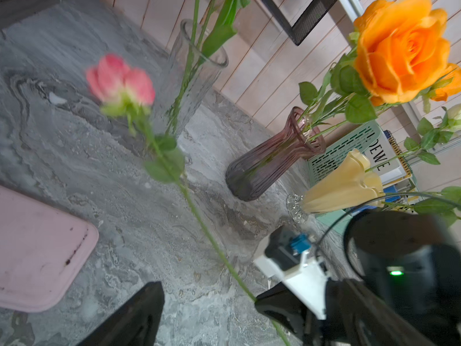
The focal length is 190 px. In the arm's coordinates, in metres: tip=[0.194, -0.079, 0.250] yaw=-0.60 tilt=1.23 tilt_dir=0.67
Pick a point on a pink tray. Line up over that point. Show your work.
Pink tray: pixel (38, 243)
Going straight down, the gripper lands at: (128, 315)
Offset right in the picture ≈ -0.112 m
Offset up in the picture ≈ 0.054 m
Picture right, in the arm's axes = (cos(yaw), sin(yaw)) = (cos(-0.60), sin(-0.60)) = (0.825, -0.565)
Picture up, in the arm's axes = (-sin(yaw), cos(yaw)) = (0.565, 0.825)
Move = offset right × picture right + offset up × picture up = -0.112 × (0.825, -0.565) + 0.054 × (0.565, 0.825) = (-0.062, 0.108) m
Goal = tip + move = (0.194, -0.079) + (-0.062, 0.108) = (0.132, 0.029) m
Length of the move = √((-0.062)² + 0.108²) = 0.125 m
Lined up before the move (within 0.02 m)? 0.125 ≥ 0.02, so no
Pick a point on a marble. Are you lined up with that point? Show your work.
Marble: pixel (64, 155)
Going straight down, the gripper lands at: (128, 315)
Offset right in the picture ≈ -0.142 m
Offset up in the picture ≈ 0.173 m
Picture right, in the arm's axes = (cos(yaw), sin(yaw)) = (cos(-0.60), sin(-0.60)) = (0.825, -0.565)
Picture up, in the arm's axes = (-sin(yaw), cos(yaw)) = (0.565, 0.825)
Move = offset right × picture right + offset up × picture up = -0.142 × (0.825, -0.565) + 0.173 × (0.565, 0.825) = (-0.019, 0.223) m
Goal = tip + move = (0.194, -0.079) + (-0.019, 0.223) = (0.175, 0.144) m
Length of the move = √((-0.019)² + 0.223²) = 0.224 m
Lined up (within 0.02 m)? 0.224 ≥ 0.02, so no
